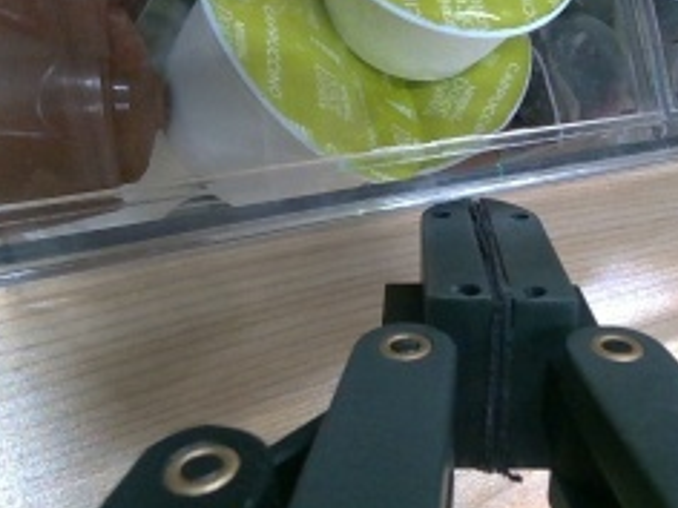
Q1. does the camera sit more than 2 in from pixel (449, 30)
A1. Yes

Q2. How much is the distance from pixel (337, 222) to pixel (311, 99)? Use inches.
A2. About 3.3 in

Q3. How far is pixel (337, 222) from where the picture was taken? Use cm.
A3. About 18.5 cm

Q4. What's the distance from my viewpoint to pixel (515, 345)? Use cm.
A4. About 8.3 cm

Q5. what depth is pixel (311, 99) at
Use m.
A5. About 0.104 m

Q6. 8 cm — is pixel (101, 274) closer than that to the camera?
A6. No

